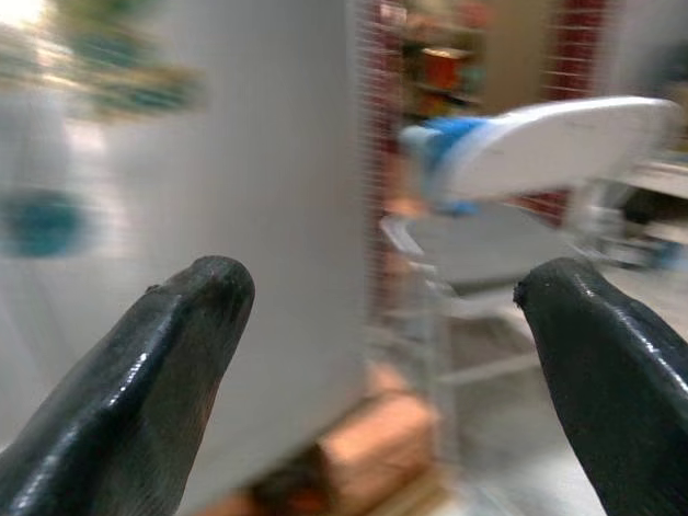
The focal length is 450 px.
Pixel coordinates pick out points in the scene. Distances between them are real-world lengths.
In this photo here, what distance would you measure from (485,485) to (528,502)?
82mm

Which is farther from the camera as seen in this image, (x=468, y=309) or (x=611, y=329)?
(x=468, y=309)

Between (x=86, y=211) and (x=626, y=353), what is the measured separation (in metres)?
0.48

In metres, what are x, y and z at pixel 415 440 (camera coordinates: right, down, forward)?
(0.135, 0.346, 0.844)

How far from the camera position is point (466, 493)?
35.39 inches

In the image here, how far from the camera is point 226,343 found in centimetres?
9.1

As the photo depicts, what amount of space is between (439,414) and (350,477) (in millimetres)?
239

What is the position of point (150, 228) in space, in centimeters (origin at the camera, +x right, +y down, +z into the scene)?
(-20.9, -3.2, 48.2)

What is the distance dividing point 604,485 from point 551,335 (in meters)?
0.03

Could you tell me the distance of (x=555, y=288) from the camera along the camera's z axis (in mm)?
89

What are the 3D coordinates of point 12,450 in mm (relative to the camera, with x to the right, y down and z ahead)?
(-41, 24, 56)

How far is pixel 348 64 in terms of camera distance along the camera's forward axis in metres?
0.56

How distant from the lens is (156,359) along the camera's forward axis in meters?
0.06

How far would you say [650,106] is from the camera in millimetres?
740

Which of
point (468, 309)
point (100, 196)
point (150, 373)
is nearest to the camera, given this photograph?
point (150, 373)

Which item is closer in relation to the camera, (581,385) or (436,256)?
(581,385)

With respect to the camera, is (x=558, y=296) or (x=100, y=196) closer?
(x=558, y=296)

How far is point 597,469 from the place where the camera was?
75 mm

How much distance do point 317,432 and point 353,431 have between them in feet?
0.24

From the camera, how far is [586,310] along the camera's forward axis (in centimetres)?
7.8

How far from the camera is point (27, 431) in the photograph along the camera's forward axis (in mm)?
57

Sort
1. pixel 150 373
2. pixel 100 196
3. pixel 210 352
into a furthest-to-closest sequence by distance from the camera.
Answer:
pixel 100 196 > pixel 210 352 > pixel 150 373

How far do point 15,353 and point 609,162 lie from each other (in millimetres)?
929
